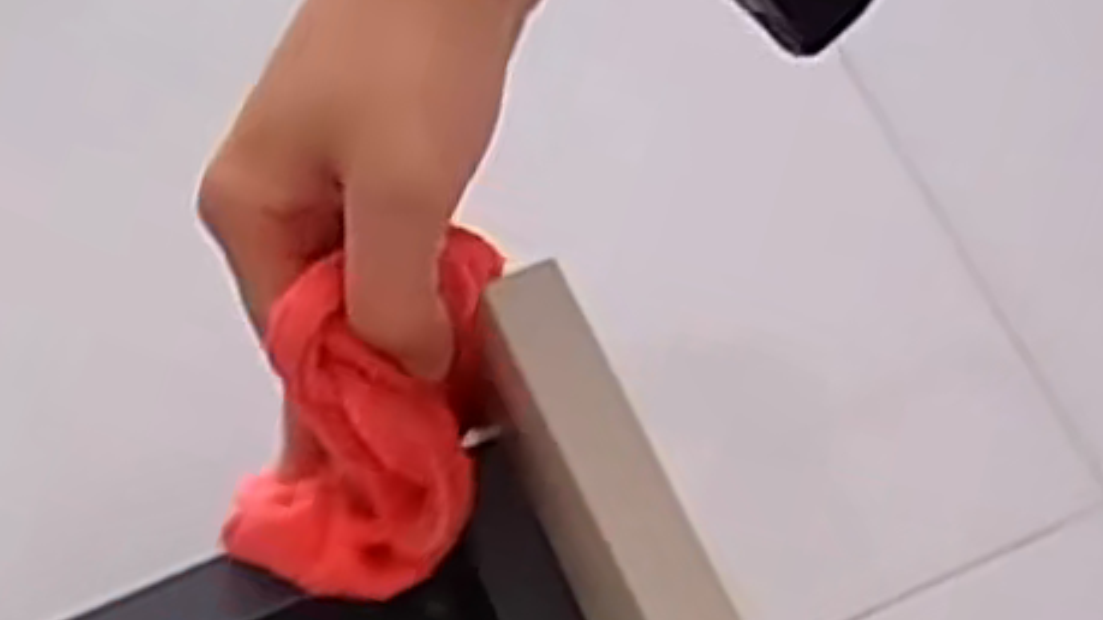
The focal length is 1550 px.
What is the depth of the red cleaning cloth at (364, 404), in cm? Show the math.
Edge pixels: (456, 225), (376, 602)
True size ≈ 8.6 cm
Size in pixels = √((456 − 376)² + (602 − 225)²) = 385 px
Distance from the camera = focal length × true size / size in pixels = 1550 × 8.6 / 385 = 34.6 cm
